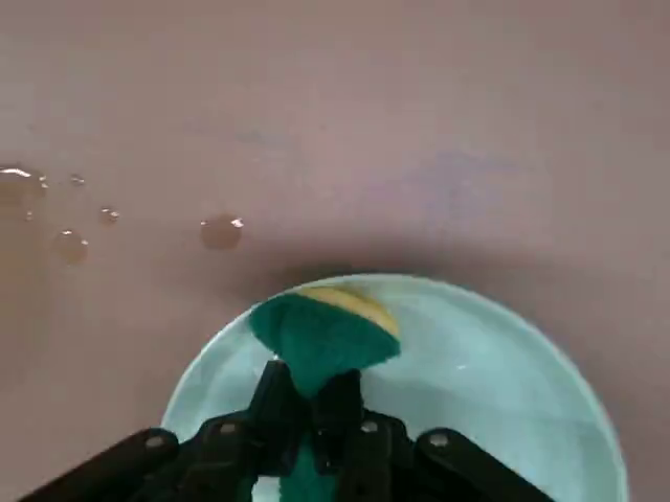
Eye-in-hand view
(1) Give me the depth of the sponge at (319, 339). Answer in cm. A rough figure will do.
Solution: Estimated at 13 cm.
(2) Can the camera see the pale green IKEA plate right now?
Solution: Yes
